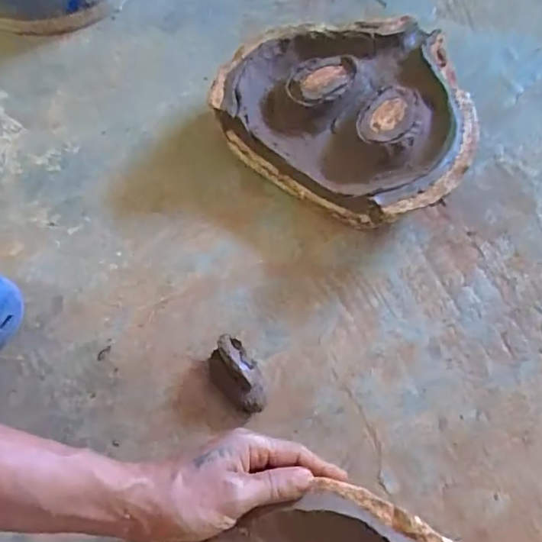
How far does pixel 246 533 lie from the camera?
388 mm

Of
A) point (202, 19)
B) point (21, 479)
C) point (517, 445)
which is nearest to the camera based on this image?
point (21, 479)

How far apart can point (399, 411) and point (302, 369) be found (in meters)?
0.095

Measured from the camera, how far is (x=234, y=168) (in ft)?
1.898

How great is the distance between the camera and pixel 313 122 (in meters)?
0.573

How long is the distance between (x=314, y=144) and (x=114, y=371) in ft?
1.007

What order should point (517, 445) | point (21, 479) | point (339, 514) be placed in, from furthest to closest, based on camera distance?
1. point (517, 445)
2. point (339, 514)
3. point (21, 479)

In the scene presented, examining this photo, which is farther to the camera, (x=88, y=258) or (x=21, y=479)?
(x=88, y=258)

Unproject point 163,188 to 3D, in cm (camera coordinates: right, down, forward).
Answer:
(-12.0, -9.2, 58.1)

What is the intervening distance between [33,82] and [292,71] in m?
0.329

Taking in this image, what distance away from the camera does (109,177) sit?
0.599 metres

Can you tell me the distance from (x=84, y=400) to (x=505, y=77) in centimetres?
58.9

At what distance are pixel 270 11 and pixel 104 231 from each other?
0.354m

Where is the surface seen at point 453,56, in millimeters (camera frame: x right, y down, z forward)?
(214, -252, 612)

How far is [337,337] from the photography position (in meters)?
0.499

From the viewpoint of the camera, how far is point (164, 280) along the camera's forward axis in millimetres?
539

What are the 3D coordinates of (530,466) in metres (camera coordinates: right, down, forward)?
(0.222, 0.167, 0.443)

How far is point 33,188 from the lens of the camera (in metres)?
0.586

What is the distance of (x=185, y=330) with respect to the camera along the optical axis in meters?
0.508

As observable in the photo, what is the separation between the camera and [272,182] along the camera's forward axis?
566 mm

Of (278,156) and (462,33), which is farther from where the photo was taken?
(462,33)

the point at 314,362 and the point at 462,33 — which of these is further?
the point at 462,33

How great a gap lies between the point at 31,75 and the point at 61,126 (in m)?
0.087
